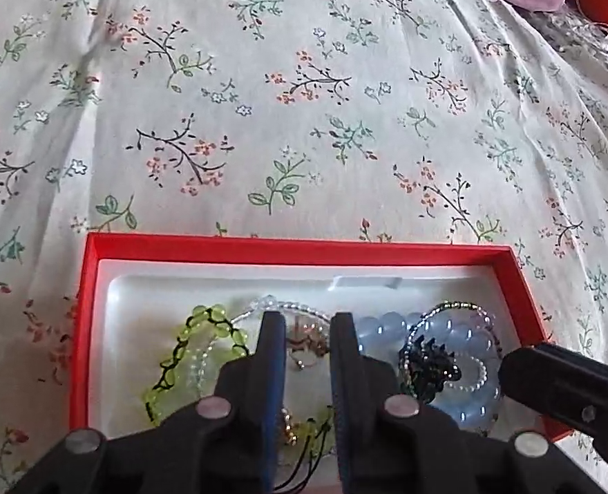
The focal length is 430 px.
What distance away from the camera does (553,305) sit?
237 mm

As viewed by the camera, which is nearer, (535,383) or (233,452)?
(233,452)

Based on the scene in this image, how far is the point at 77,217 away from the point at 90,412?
0.107 metres

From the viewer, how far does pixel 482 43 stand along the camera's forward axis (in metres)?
0.342

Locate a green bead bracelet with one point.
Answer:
(191, 328)

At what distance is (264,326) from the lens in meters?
0.113

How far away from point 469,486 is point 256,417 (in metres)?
0.042

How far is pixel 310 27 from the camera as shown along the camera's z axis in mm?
286

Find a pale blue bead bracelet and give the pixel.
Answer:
(464, 338)

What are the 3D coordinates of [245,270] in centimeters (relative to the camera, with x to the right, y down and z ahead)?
(-2.1, 0.9, 15.4)

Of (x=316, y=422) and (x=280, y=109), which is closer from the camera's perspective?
(x=316, y=422)

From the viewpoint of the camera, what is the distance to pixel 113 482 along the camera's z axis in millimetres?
64

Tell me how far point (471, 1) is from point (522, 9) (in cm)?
26.0

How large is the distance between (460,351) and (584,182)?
25.5 centimetres

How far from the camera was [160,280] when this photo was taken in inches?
5.65

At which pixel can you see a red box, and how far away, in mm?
(298, 245), 153 mm

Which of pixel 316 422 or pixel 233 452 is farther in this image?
pixel 316 422

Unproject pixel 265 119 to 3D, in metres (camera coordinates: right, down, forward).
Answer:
(-0.023, -0.076, 0.246)

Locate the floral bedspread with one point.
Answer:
[257,62]

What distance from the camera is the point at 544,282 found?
247 millimetres

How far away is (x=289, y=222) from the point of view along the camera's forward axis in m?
0.218
